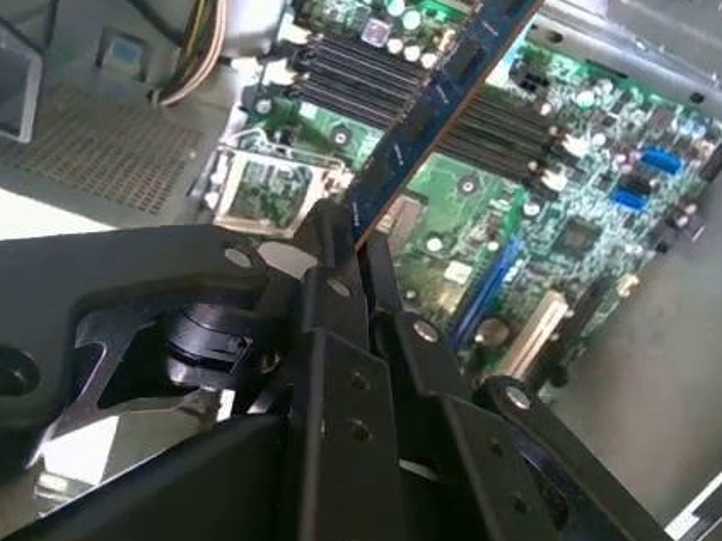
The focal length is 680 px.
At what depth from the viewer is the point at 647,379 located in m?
0.374

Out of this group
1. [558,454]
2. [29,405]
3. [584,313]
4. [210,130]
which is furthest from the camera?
[584,313]

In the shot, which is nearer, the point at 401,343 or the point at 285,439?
the point at 285,439

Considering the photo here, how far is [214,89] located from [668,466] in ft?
0.980

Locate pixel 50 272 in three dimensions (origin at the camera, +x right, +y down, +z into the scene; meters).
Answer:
(-0.039, 0.000, 0.083)

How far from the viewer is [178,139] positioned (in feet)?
1.008

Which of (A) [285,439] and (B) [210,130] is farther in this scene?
(B) [210,130]

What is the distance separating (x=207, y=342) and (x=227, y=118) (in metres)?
0.267

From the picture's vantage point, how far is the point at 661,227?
38.4 centimetres

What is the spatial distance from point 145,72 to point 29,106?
0.155m

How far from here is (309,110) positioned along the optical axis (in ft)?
1.150

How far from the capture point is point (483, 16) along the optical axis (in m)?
0.145

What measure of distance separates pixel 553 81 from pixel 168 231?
286mm

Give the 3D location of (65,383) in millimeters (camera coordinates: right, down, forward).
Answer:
(-31, 12, 70)

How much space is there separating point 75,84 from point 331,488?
11.82 inches

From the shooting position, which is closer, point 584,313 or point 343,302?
point 343,302

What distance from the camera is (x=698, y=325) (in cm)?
35.2

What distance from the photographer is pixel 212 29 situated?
0.329 meters

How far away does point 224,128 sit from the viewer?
0.343 m

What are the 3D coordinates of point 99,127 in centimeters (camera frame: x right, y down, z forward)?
(-11.4, -6.3, 28.7)

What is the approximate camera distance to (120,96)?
1.058ft

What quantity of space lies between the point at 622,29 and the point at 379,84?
117 mm

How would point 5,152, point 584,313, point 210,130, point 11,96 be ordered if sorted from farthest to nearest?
1. point 584,313
2. point 210,130
3. point 5,152
4. point 11,96
